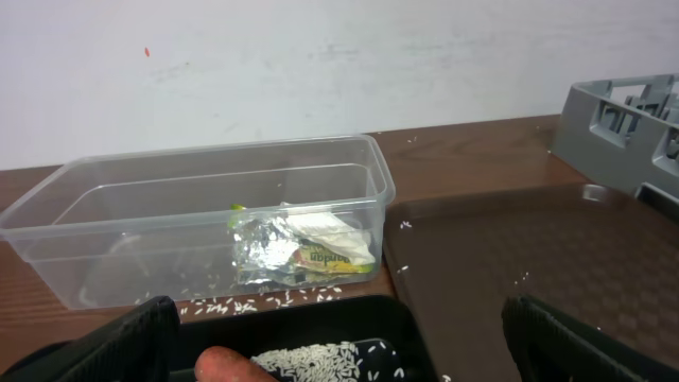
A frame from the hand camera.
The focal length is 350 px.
Euclidean distance to the brown tray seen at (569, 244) from fingertips	34.3 cm.
